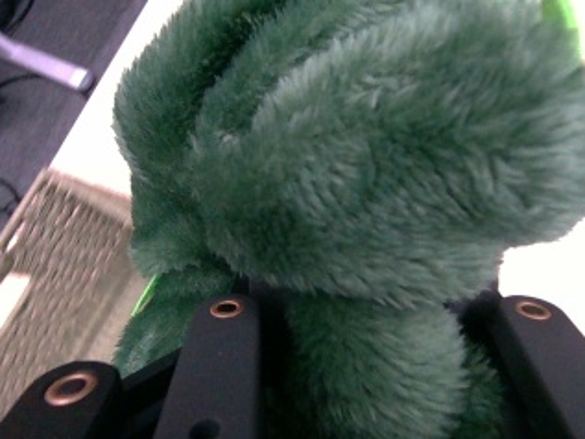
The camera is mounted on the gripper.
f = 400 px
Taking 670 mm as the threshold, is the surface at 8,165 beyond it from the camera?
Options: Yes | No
Yes
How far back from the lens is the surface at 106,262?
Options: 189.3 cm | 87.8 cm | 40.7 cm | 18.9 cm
40.7 cm
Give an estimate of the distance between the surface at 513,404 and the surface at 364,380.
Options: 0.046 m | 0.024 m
0.024 m
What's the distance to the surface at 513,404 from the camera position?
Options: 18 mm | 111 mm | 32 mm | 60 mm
60 mm
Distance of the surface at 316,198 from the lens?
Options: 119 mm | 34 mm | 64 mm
64 mm
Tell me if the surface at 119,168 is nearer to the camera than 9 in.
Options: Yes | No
No
